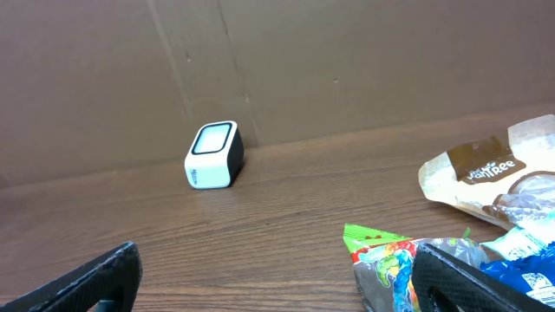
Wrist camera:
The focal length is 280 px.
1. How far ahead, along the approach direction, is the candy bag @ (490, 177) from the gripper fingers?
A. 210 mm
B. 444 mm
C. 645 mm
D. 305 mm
A.
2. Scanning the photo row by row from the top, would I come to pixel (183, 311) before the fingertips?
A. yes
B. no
B.
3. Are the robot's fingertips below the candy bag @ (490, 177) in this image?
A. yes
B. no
A.
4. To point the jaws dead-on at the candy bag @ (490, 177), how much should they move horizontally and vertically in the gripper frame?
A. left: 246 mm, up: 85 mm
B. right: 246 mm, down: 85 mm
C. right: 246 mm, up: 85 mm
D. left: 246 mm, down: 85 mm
B.
